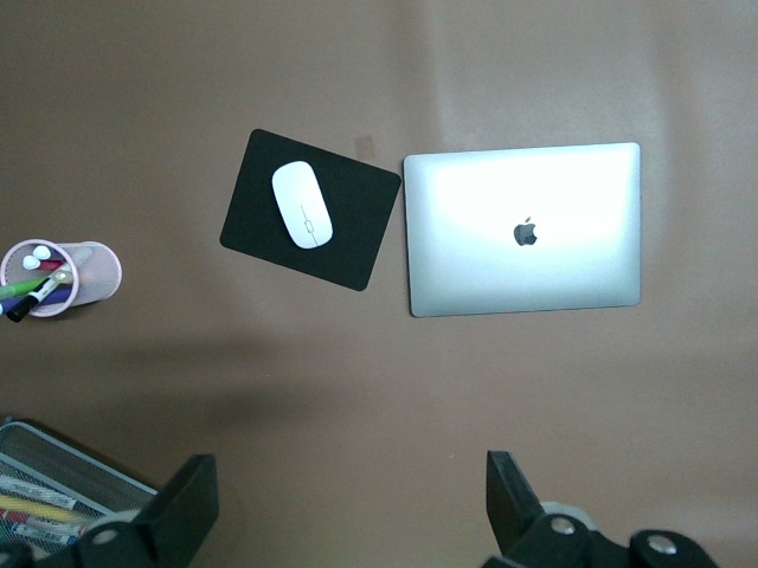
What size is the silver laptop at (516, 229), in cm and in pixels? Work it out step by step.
Actual size ≈ 29.9 cm
Opposite edges: (408, 236), (640, 223)
Size in the image = √((640 − 408)² + (236 − 223)²) = 232 px
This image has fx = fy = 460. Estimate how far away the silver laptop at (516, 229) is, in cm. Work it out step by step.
Distance from the camera = focal length × actual size / size in the image = 460 × 29.9 / 232 = 59.3 cm
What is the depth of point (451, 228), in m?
0.595
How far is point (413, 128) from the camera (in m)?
0.589
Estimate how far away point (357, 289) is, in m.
0.613
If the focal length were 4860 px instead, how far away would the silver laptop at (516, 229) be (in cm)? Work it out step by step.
Distance from the camera = focal length × actual size / size in the image = 4860 × 29.9 / 232 = 626.4 cm
